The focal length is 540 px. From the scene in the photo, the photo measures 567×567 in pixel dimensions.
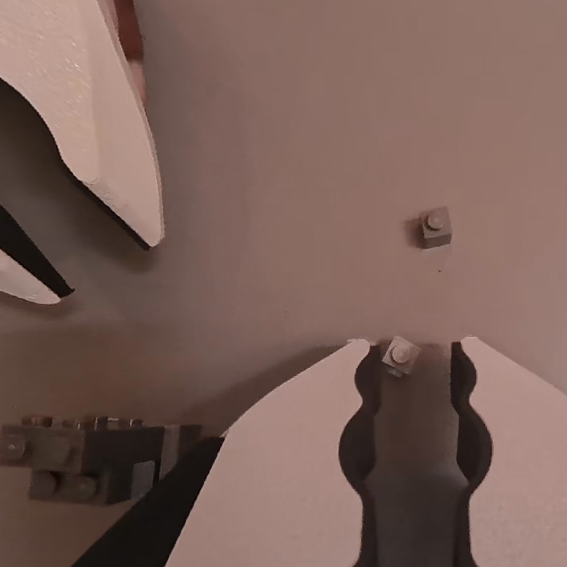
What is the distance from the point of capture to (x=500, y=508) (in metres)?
0.07

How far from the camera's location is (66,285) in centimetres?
15.1

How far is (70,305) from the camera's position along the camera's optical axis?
0.18 m

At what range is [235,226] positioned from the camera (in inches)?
6.81

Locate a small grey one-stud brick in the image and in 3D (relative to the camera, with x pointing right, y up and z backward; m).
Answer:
(399, 357), at (0.034, -0.022, -0.147)

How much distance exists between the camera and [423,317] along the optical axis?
15.2 centimetres
